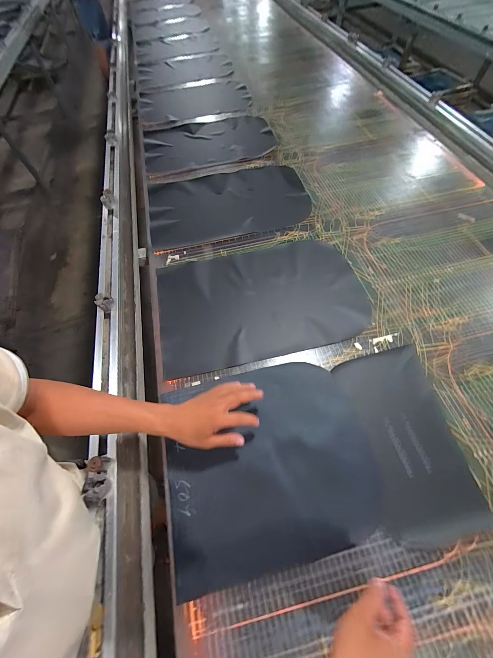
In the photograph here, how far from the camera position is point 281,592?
395 millimetres

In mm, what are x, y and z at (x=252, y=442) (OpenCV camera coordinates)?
(12, 222, 507)

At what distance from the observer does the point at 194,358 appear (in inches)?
23.22

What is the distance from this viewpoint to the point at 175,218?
83.2 centimetres

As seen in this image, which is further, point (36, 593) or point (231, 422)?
point (231, 422)

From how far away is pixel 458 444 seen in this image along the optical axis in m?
0.479

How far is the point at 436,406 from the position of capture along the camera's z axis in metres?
0.503

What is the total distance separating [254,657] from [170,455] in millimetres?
300

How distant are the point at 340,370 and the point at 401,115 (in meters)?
1.292

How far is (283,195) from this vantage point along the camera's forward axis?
2.870 ft

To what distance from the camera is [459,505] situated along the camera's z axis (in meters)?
0.421

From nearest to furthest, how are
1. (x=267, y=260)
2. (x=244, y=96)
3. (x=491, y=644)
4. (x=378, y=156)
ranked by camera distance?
(x=491, y=644), (x=267, y=260), (x=378, y=156), (x=244, y=96)

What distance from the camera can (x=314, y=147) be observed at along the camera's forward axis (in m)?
1.017

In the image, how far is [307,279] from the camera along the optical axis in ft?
2.275

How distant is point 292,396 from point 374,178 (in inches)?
32.83

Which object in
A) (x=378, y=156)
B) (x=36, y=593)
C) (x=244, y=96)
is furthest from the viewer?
(x=244, y=96)

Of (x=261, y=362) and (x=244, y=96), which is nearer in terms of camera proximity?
(x=261, y=362)

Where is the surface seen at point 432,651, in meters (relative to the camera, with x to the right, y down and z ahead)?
(0.259, 0.448, 0.361)

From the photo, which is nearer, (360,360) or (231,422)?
(231,422)

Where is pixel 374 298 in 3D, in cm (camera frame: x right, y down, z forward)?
(32.0, -7.7, 64.9)

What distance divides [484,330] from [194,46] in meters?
2.203

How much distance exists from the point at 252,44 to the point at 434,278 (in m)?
2.144

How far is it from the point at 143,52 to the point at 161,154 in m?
1.289
